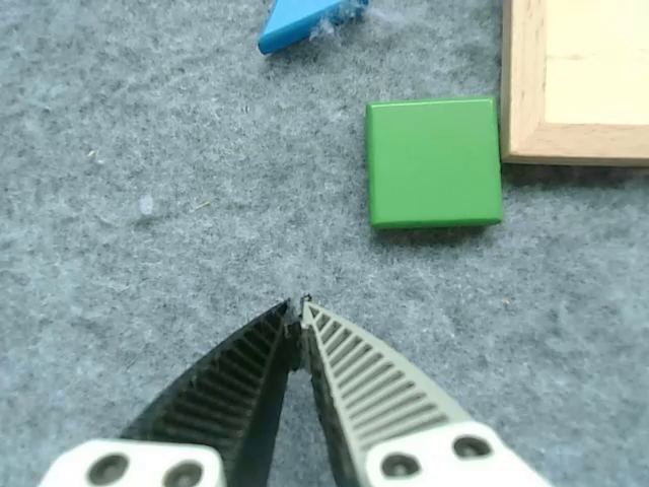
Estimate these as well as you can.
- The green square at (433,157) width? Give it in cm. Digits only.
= 3.4
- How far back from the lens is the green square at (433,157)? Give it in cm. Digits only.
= 12.4
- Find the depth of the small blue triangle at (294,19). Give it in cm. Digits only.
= 13.0
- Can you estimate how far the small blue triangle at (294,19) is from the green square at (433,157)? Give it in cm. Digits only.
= 5.6
